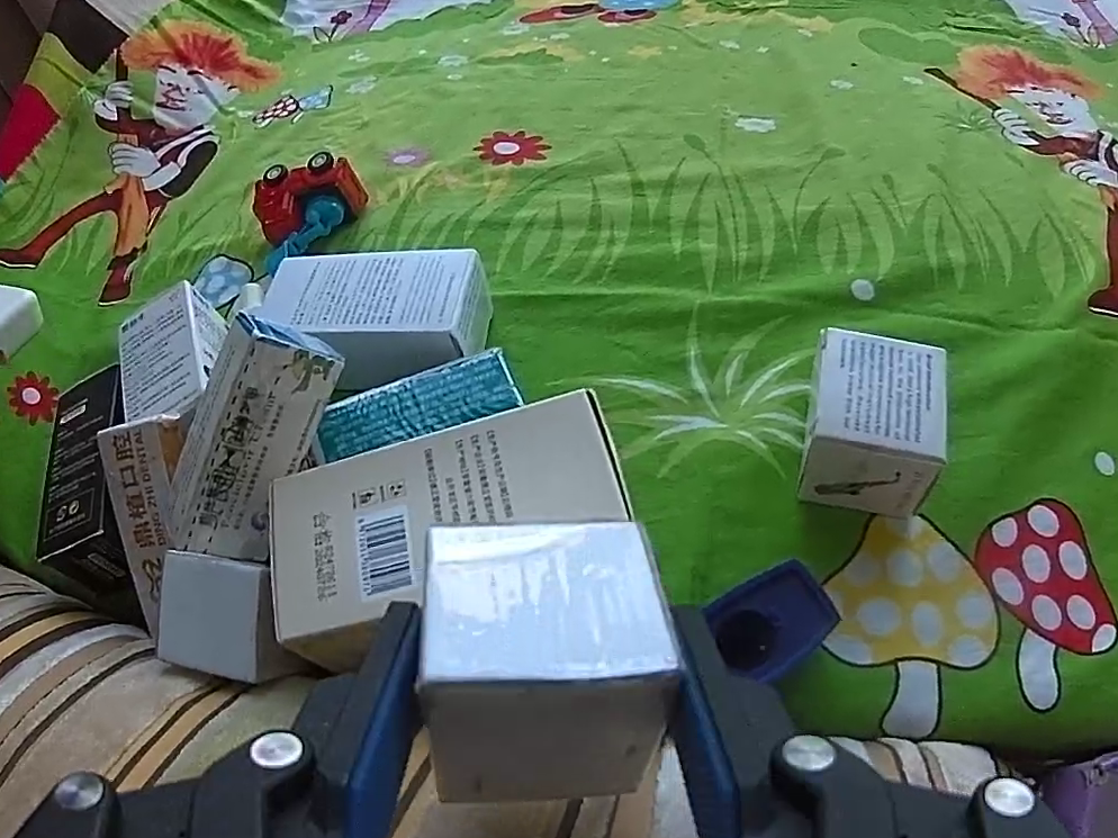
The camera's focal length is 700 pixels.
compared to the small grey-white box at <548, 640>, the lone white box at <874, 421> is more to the right in this shot.
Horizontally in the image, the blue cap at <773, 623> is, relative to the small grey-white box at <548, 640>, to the right.
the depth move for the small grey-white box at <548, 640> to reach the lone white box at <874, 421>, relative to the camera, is farther
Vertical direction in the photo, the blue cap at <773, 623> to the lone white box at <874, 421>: up.
